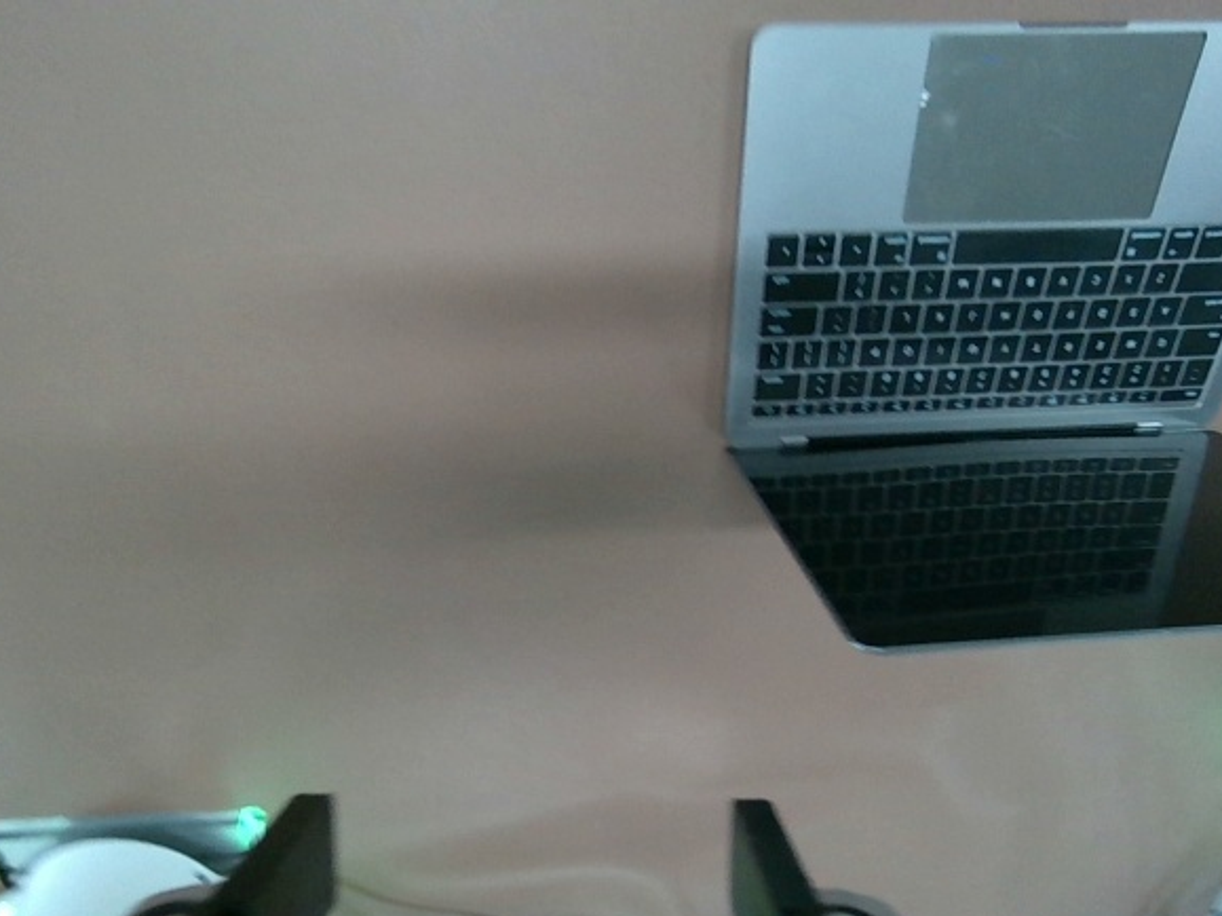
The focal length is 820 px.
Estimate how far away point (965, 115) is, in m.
0.394
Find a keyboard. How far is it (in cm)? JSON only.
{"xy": [974, 317], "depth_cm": 44.4}
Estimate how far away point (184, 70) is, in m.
0.361
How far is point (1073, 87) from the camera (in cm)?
39.3
